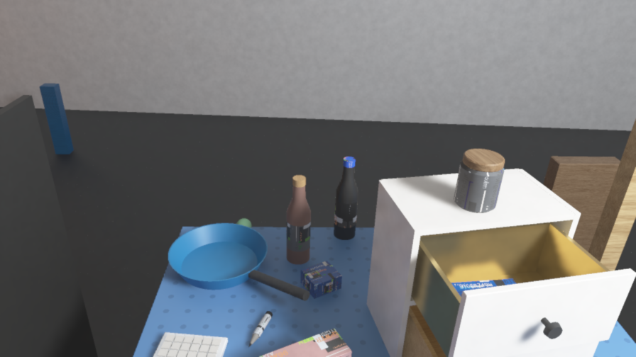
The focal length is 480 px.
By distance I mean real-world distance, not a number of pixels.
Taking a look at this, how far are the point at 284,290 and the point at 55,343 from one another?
71.8cm

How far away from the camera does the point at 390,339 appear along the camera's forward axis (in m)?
0.953

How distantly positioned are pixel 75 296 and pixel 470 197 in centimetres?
118.0

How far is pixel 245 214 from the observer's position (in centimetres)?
283.3

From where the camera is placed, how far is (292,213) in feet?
3.776

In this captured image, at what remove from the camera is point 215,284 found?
3.585 feet

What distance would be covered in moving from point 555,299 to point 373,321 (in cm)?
42.2

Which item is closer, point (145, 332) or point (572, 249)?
point (572, 249)

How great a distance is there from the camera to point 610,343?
1.010 m

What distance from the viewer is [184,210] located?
285.4 centimetres

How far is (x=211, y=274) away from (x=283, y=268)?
17.5cm

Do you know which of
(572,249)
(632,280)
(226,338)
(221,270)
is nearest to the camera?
(632,280)

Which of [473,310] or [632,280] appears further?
[632,280]

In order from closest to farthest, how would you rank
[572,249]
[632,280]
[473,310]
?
[473,310]
[632,280]
[572,249]

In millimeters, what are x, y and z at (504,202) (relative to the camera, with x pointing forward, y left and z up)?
(883, -342, -45)

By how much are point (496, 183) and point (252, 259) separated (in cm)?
64.8

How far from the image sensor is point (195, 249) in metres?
1.249

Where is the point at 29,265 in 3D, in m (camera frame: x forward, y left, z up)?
(1.168, 0.700, -0.213)

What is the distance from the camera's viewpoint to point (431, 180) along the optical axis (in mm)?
954

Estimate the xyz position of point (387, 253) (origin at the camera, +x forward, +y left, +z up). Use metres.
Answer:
(0.928, -0.135, -0.144)

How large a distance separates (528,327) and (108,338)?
5.755ft

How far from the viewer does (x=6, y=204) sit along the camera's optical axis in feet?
3.521
